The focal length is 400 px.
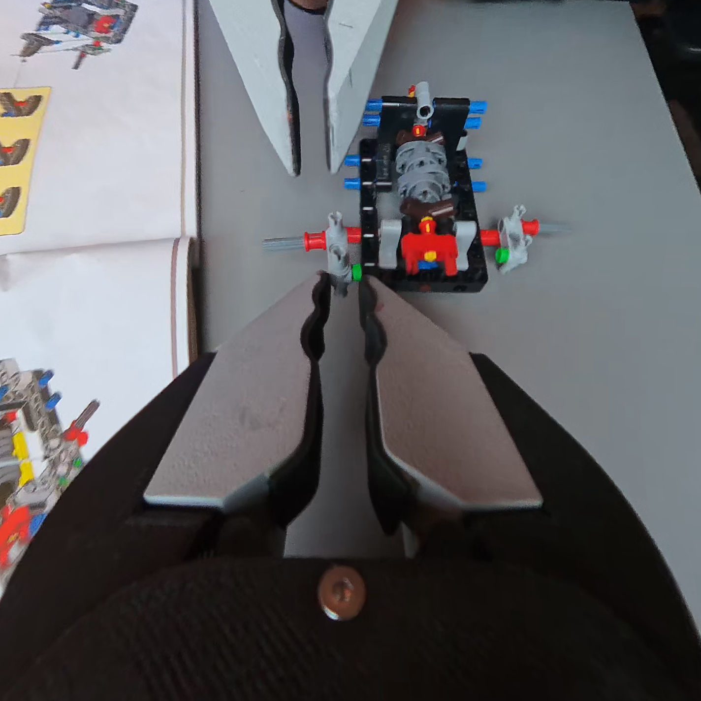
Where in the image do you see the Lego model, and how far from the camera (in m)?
(424, 196), 0.165 m

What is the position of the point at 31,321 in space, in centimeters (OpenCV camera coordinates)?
(-12.7, -1.3, 15.6)

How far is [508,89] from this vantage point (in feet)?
0.741

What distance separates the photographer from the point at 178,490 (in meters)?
0.068

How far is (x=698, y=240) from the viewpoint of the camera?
19.7cm

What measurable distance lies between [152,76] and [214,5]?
0.419 feet

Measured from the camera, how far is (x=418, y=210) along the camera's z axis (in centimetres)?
16.3

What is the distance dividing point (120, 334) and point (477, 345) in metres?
0.148

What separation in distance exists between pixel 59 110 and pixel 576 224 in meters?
0.280

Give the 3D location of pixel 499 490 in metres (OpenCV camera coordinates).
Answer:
(0.025, 0.022, 0.069)

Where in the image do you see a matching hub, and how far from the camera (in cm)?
[513,234], 17.4 cm

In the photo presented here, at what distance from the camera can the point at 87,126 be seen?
0.650 ft

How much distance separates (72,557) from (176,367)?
98 millimetres

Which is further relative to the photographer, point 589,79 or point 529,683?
point 589,79

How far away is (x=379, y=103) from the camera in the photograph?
0.550ft

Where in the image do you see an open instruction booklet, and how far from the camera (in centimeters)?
[27, 149], 19.1 centimeters

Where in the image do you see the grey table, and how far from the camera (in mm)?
(564, 405), 169 mm

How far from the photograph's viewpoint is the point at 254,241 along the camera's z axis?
0.612ft

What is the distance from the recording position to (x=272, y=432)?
0.077m

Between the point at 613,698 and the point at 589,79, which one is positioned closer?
the point at 613,698
